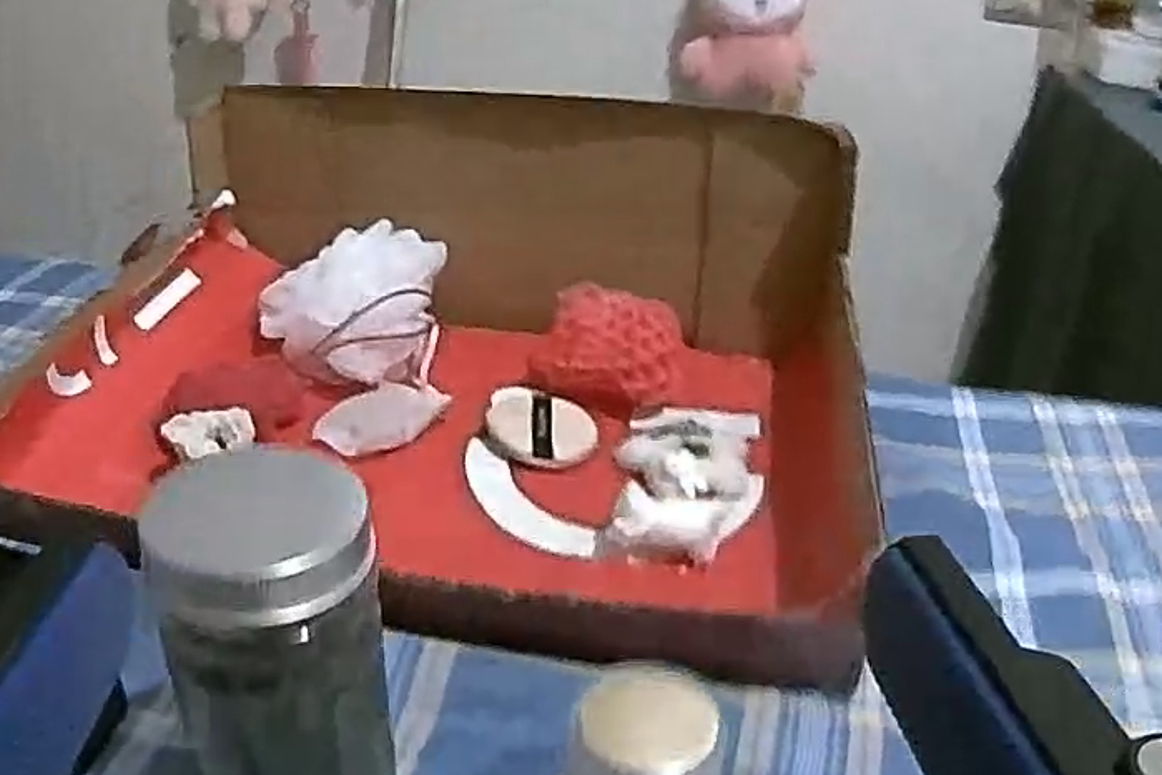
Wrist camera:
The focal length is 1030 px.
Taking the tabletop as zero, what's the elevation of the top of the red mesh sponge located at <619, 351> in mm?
50mm

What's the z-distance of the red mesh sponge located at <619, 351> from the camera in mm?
498mm

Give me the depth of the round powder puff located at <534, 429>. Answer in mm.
476mm

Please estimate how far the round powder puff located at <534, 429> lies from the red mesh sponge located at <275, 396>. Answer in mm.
124mm

